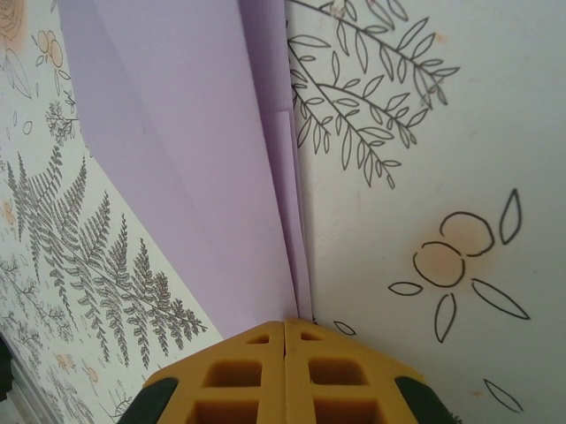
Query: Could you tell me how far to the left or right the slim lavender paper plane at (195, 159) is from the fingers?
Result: Something like 1.0 in to the left.
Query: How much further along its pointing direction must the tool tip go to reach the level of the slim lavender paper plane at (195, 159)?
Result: 1.0 in or so.
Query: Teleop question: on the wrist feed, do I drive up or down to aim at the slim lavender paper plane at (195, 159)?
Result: Needs to go up.
